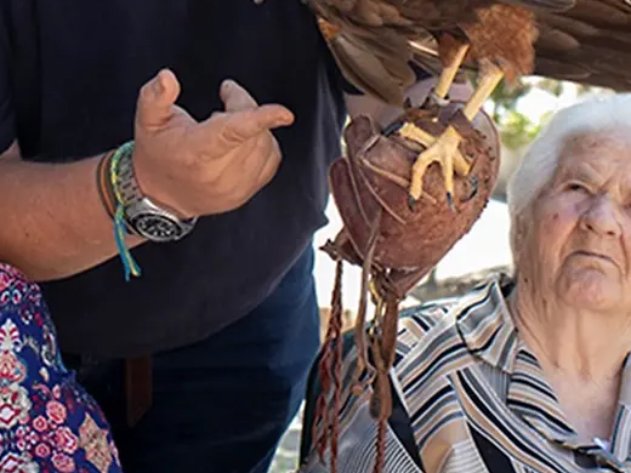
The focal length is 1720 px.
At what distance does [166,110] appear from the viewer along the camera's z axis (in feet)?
6.90

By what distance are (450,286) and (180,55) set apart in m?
5.85

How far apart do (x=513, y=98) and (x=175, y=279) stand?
9927 millimetres

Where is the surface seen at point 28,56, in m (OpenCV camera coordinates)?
(-0.42, -0.26, 2.49)

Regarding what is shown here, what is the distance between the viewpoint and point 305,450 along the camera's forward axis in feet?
8.03

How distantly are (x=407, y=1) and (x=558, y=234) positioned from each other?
1.75ft

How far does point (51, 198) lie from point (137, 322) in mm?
394

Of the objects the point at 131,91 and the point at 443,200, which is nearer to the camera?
the point at 443,200

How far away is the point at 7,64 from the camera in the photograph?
97.1 inches

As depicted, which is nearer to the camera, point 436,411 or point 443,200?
point 443,200

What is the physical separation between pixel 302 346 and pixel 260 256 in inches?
11.4

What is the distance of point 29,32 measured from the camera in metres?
2.46

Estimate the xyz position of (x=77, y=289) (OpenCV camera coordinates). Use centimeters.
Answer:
(-36, 8, 257)

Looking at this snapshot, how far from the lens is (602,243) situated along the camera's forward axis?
247 centimetres

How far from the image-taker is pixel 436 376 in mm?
2440

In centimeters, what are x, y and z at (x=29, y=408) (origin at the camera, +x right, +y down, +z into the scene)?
(-35, 21, 212)

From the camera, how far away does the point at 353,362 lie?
222 cm

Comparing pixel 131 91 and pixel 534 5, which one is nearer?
pixel 534 5

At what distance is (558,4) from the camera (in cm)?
200

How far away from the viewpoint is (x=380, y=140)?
1997 mm

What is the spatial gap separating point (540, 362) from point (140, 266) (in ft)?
1.97
